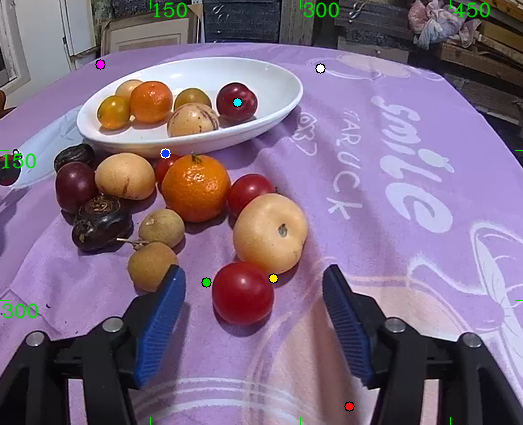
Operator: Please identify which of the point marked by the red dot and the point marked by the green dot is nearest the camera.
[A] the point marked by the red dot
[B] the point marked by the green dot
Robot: A
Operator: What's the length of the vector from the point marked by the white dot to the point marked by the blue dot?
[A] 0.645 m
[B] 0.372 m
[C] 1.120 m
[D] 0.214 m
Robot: B
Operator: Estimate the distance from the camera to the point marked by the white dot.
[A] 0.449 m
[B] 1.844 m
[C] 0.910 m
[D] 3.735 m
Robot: A
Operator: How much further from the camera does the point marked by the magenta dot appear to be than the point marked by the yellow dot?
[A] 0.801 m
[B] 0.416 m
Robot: B
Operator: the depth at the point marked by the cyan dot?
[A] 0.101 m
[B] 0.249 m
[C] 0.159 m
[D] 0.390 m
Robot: B
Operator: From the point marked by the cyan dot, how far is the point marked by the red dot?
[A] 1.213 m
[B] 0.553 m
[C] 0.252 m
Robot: C
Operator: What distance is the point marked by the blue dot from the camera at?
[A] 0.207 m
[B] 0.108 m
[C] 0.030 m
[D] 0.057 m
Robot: A
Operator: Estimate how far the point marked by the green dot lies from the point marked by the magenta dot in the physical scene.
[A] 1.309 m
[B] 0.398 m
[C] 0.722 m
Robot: C
